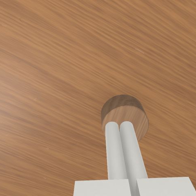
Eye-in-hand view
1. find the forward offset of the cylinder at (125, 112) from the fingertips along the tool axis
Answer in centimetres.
4.7 centimetres.
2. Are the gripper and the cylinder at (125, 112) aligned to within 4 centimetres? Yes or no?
Yes.
